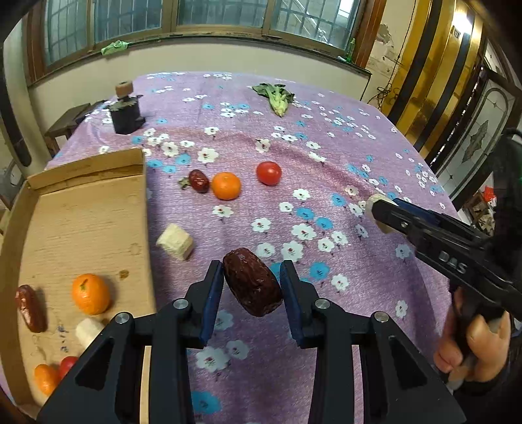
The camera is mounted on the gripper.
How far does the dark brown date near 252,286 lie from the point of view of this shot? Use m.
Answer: Close to 0.103 m.
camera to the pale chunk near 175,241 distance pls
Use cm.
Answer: 15.9 cm or so.
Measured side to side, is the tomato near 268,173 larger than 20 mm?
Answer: Yes.
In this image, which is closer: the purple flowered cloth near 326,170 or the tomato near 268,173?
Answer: Should be the tomato.
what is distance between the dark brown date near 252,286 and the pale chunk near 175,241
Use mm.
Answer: It comes to 86 mm.
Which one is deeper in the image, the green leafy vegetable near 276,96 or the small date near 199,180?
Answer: That would be the green leafy vegetable.
